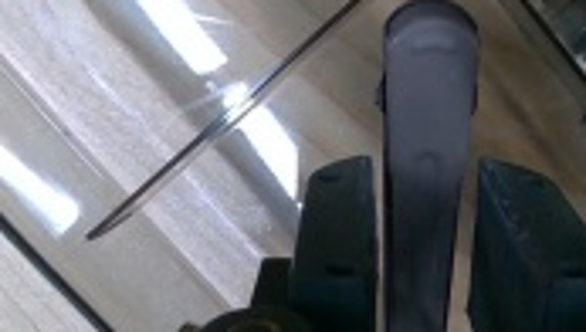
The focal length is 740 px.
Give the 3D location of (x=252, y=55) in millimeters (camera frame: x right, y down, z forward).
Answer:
(-7, -21, 145)

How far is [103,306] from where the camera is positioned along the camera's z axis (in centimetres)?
15.6

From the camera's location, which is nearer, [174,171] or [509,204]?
[509,204]

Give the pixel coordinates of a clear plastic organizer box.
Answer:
[208, 96]

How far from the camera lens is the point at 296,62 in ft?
0.473

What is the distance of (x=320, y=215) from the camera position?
87 mm

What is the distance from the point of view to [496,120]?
0.142m

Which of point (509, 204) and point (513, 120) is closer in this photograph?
point (509, 204)

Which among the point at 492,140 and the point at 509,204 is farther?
the point at 492,140

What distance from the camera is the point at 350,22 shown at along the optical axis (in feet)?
0.466

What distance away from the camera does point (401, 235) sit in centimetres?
9.1

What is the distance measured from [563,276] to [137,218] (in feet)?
0.326

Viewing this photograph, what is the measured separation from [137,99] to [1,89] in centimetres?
2.7

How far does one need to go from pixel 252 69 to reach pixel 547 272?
0.085 m

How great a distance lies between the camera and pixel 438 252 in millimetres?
91

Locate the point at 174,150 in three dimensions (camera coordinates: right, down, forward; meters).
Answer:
(-0.023, -0.003, 0.149)

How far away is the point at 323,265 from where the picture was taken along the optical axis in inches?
3.01
